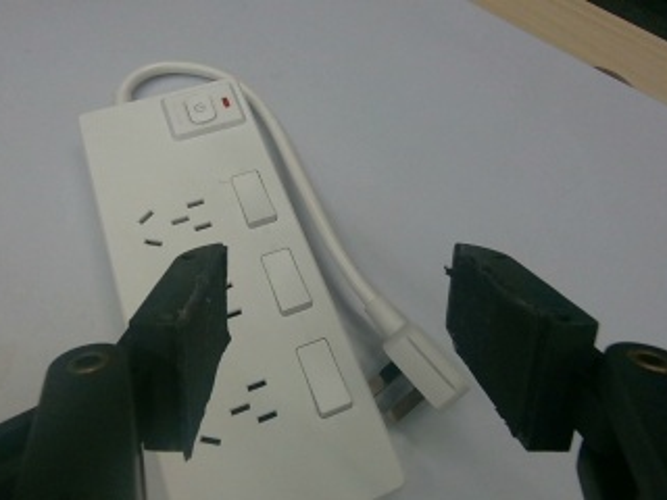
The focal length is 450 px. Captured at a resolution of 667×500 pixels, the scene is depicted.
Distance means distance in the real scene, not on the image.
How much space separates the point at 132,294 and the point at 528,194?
8.60 inches

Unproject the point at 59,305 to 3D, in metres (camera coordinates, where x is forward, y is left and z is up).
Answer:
(0.206, 0.131, -0.026)

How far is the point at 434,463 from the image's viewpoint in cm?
20.2

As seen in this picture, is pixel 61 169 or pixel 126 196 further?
pixel 61 169

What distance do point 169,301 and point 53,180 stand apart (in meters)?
0.204

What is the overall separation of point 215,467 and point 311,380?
0.049 m

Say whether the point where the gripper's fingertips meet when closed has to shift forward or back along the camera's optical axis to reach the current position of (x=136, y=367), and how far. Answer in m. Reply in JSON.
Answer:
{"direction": "back", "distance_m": 0.044}

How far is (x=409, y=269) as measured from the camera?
23.9 centimetres

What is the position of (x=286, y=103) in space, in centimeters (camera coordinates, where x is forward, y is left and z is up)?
(27.3, 2.9, 8.9)

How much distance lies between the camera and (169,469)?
164 millimetres

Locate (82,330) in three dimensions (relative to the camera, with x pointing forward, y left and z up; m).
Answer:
(0.203, 0.118, -0.038)

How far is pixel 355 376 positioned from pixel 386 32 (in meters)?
0.235

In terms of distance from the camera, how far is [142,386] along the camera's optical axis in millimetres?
69

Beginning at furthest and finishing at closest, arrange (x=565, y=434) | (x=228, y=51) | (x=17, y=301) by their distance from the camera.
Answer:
1. (x=228, y=51)
2. (x=17, y=301)
3. (x=565, y=434)

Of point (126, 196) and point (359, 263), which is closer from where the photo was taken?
point (126, 196)

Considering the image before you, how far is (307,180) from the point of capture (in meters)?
0.235

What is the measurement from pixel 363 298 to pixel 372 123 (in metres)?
0.120

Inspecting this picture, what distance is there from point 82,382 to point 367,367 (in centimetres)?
16.6

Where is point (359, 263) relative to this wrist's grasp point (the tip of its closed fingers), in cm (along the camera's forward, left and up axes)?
(12.4, -1.3, -0.1)

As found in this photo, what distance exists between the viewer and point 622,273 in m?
0.254

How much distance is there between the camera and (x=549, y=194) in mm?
269

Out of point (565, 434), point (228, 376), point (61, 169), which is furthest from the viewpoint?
point (61, 169)

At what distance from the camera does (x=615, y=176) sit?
0.281m

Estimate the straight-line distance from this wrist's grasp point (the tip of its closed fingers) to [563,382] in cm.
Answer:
5.5

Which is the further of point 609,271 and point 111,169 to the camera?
point 609,271

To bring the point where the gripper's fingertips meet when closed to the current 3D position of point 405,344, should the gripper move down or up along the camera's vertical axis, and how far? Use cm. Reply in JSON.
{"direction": "down", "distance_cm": 3.2}

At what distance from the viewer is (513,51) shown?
12.41 inches
